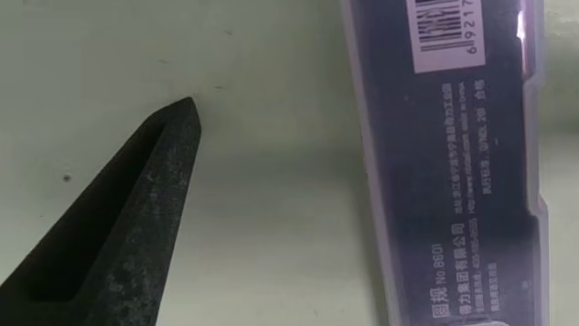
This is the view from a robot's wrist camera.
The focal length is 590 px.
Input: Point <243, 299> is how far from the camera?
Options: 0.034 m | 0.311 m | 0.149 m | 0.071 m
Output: 0.149 m
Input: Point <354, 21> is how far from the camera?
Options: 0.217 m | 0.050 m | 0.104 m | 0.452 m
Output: 0.104 m
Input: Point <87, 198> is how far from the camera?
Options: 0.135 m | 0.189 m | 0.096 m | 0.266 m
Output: 0.096 m
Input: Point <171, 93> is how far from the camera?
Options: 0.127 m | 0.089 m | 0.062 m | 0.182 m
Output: 0.127 m
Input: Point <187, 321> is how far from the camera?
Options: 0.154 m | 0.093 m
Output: 0.154 m
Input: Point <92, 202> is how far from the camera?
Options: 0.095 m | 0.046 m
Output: 0.095 m
